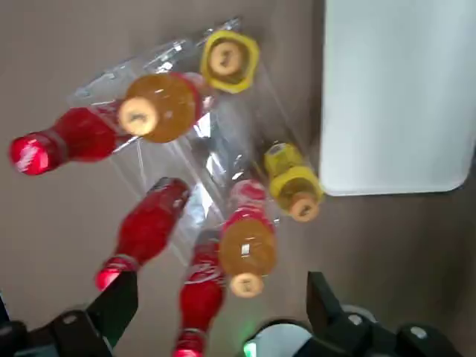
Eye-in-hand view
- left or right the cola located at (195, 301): left
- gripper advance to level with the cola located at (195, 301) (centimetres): 13
